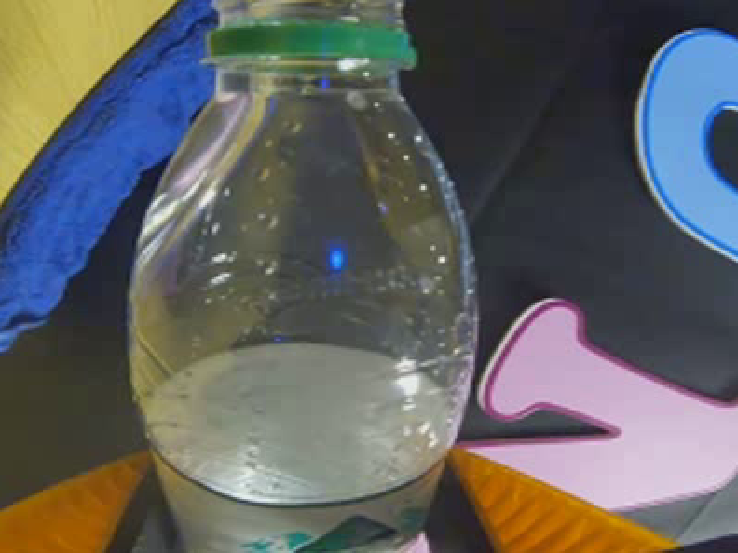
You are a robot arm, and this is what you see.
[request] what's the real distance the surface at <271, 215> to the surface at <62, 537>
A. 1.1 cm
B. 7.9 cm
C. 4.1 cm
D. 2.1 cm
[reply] B
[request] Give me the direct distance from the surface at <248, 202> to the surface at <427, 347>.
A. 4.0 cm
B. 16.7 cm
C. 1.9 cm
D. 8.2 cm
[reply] A
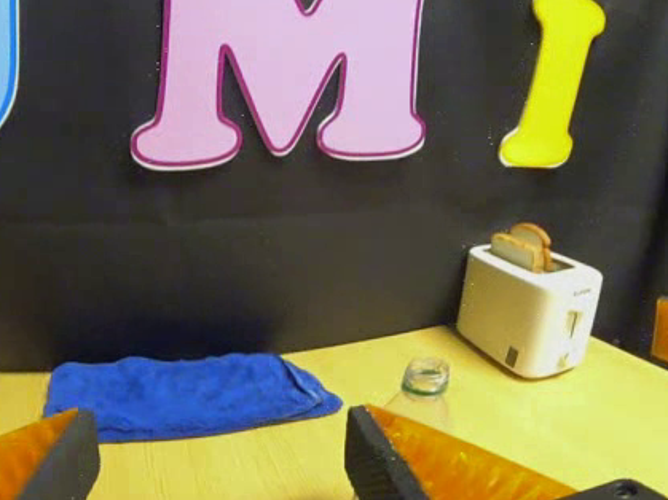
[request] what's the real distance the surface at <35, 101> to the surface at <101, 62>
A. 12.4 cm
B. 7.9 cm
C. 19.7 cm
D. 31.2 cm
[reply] B
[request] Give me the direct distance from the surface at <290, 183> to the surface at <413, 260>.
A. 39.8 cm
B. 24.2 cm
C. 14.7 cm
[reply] B
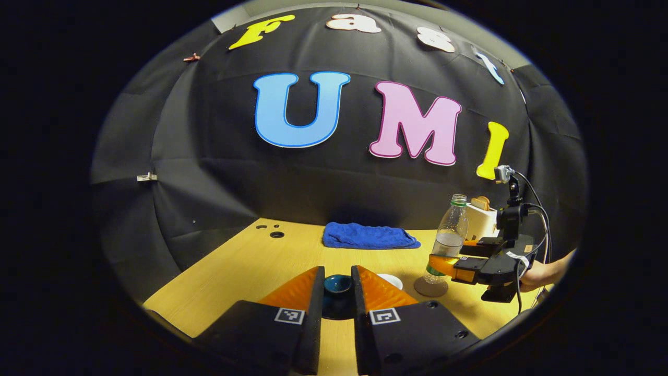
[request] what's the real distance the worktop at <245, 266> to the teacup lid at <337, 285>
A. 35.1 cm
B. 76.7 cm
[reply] A
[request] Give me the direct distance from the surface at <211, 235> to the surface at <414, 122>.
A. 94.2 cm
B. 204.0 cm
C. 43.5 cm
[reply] A
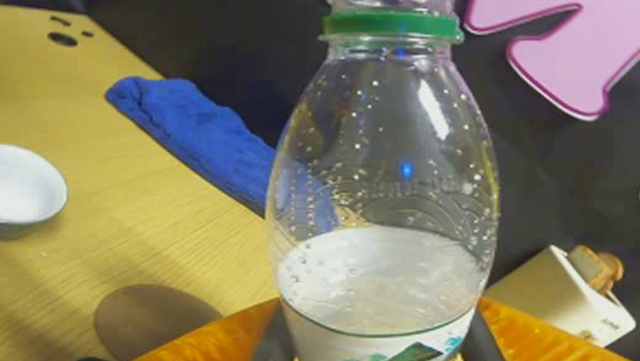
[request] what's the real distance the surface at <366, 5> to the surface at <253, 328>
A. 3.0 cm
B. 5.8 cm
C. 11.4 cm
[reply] C
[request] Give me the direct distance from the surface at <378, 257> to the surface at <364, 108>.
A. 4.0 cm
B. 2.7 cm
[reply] A
